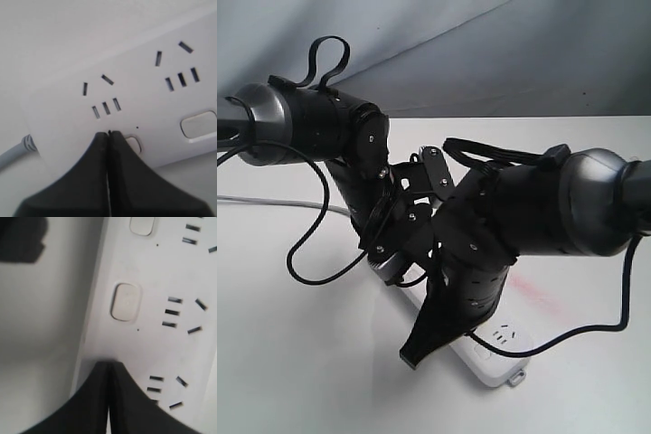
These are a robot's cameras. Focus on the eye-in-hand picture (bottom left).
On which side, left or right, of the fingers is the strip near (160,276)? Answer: right
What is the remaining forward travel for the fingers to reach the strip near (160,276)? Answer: 13 mm
